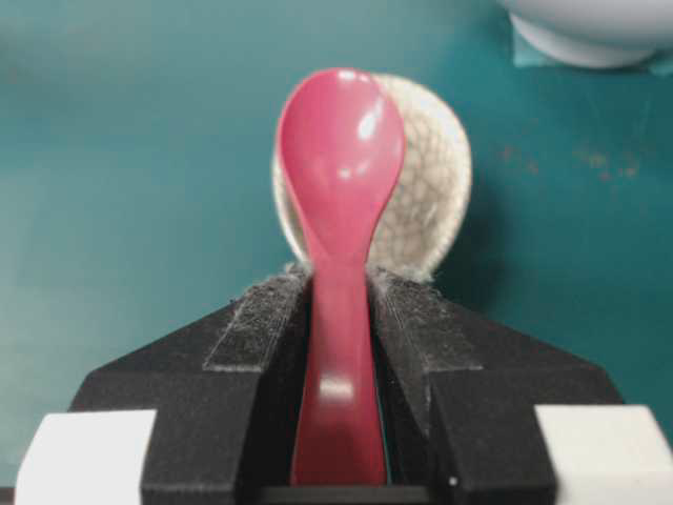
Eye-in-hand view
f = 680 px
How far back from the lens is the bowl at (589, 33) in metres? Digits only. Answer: 0.230
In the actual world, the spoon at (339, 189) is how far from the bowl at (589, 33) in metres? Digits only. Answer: 0.112
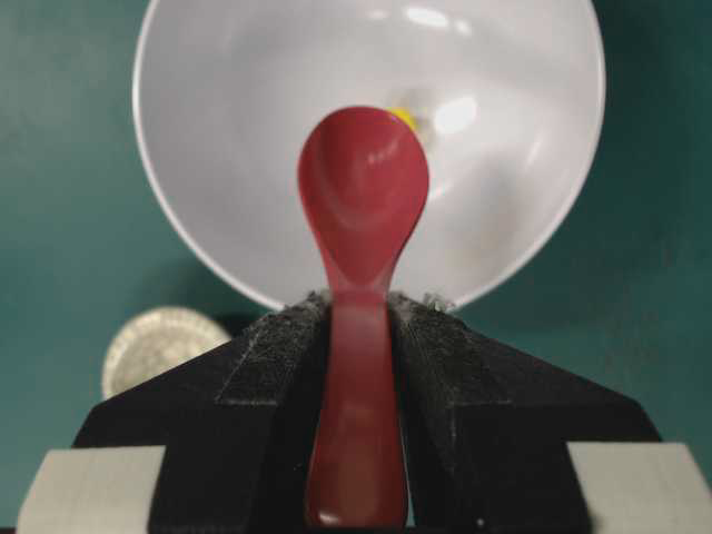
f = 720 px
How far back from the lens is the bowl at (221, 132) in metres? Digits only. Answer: 0.267
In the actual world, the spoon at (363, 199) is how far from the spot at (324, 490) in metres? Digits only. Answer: 0.077
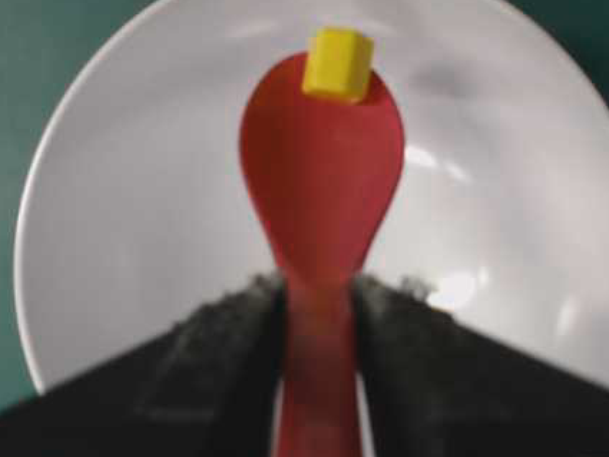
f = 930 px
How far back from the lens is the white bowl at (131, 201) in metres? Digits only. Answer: 0.259
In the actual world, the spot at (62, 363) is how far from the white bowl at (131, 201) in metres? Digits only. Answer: 0.049
